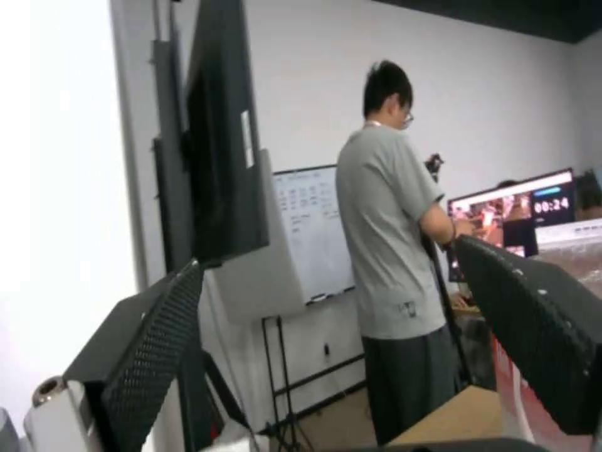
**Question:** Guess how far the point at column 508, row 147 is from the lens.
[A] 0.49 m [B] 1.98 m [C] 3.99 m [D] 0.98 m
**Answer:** C

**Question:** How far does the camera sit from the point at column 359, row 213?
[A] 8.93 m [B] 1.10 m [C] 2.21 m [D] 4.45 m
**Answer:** B

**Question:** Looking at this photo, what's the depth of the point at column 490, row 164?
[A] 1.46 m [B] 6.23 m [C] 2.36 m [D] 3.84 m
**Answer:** D

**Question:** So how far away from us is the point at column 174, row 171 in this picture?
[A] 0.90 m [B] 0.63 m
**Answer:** B

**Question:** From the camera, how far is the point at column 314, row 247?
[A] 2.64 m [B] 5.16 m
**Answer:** A

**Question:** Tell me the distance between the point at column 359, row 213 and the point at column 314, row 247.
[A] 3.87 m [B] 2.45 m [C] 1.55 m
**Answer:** C

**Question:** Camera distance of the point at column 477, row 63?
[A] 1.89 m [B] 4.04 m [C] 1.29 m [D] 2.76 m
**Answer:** B

